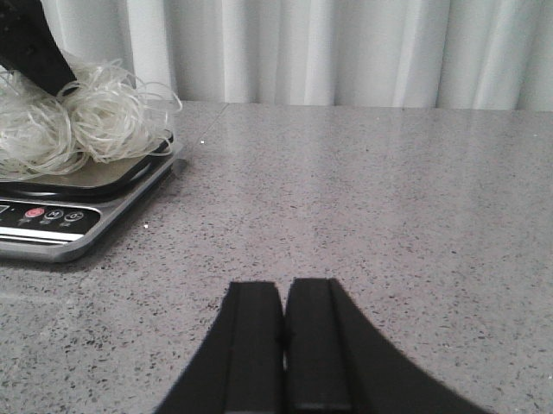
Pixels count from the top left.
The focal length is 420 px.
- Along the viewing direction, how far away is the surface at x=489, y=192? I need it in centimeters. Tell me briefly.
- Around 38.7 centimeters.
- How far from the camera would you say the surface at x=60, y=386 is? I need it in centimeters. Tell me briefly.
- Roughly 19.4 centimeters from the viewpoint.
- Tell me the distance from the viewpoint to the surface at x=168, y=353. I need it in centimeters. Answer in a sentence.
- The depth is 21.2 centimeters.
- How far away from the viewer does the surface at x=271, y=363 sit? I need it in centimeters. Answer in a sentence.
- It's roughly 7.6 centimeters from the lens.
